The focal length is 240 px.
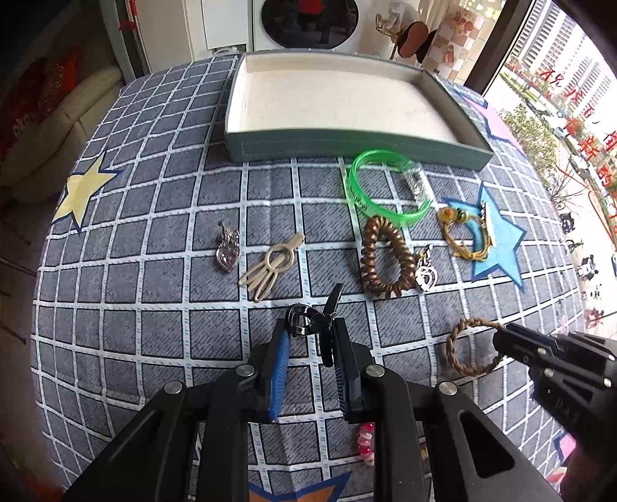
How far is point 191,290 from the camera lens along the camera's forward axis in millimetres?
153

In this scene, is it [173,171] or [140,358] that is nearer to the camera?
[140,358]

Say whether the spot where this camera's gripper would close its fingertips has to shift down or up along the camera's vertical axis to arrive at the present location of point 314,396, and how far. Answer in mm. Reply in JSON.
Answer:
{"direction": "down", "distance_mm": 50}

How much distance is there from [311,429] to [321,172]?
0.199 metres

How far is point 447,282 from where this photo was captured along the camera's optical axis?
17.2cm

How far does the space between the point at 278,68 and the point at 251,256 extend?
29.9cm

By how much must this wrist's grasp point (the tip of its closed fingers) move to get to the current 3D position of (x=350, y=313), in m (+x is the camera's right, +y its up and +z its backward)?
(0.027, 0.001, -0.028)

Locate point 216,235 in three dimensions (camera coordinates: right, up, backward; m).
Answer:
(-0.071, 0.022, -0.170)

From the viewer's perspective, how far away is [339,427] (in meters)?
0.130

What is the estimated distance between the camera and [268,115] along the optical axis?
0.219m

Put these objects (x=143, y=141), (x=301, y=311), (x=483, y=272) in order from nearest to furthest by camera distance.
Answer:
(x=301, y=311) < (x=483, y=272) < (x=143, y=141)

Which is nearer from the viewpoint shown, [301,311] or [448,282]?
[301,311]

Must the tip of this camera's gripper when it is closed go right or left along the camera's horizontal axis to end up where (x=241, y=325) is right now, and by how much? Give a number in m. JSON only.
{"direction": "left", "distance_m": 0.046}

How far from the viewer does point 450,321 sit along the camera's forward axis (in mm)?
161

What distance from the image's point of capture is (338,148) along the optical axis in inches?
7.59

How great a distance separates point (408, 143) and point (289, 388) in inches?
8.85

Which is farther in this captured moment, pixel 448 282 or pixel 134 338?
pixel 448 282

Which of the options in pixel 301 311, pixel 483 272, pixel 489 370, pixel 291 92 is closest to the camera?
pixel 301 311

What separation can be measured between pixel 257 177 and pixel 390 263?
0.423 feet

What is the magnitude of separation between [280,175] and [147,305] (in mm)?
150

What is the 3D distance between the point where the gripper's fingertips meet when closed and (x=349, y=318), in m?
0.037

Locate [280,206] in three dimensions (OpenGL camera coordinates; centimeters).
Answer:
(-2.3, 4.5, -18.2)

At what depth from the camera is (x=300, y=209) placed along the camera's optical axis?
18.2cm

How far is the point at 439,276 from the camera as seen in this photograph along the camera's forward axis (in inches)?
6.82

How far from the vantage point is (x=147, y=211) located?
172 mm

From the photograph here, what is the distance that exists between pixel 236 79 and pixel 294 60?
4.44 inches

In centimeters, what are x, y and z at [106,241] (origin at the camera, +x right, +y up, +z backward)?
(-18.8, 2.1, -15.8)
